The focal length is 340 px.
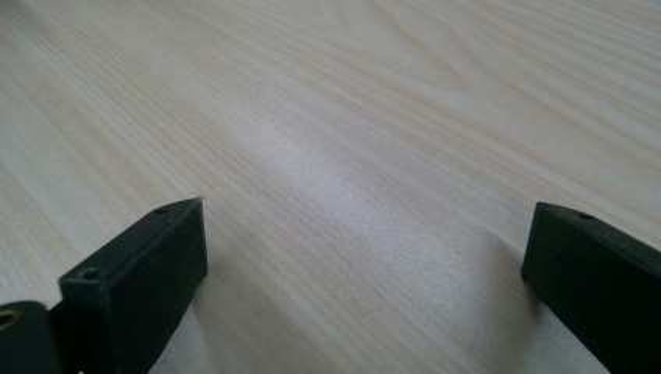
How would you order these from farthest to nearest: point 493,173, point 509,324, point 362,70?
1. point 362,70
2. point 493,173
3. point 509,324

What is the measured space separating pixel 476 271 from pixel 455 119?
0.06 m

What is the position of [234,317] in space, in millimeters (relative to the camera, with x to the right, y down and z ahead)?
(-26, 36, 93)

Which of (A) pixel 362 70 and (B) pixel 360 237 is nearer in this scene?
(B) pixel 360 237

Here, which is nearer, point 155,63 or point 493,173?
point 493,173

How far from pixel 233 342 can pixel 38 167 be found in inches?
3.63

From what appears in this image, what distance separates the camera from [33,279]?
9.8cm

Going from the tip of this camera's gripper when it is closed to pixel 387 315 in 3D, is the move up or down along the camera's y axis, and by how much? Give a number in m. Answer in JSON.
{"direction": "down", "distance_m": 0.029}

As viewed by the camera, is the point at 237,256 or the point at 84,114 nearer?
the point at 237,256

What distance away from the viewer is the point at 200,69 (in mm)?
136

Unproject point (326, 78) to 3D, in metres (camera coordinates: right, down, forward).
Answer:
(-0.001, -0.043, 0.134)

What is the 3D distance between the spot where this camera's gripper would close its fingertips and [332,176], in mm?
13

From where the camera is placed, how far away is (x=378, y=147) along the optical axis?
0.390 ft

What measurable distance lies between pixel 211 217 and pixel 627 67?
171 millimetres

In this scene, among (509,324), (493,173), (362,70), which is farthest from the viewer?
(362,70)

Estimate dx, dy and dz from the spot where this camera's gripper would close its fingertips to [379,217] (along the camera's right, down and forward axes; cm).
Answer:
(0.7, 0.3, -0.6)

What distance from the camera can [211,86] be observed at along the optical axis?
13.2 cm

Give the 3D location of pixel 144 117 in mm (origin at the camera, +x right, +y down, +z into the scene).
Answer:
(-69, -26, 125)

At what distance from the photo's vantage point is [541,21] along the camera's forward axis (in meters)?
0.15

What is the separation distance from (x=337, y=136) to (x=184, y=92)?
0.06m

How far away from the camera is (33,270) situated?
0.10 metres

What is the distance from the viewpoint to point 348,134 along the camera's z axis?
0.12 m

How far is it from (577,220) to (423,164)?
0.167ft

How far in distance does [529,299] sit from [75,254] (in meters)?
0.13

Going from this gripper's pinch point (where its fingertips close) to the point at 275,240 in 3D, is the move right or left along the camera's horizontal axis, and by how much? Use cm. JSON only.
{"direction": "left", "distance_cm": 2.6}

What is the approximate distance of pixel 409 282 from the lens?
0.10 metres

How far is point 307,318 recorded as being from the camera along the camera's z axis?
9.3cm
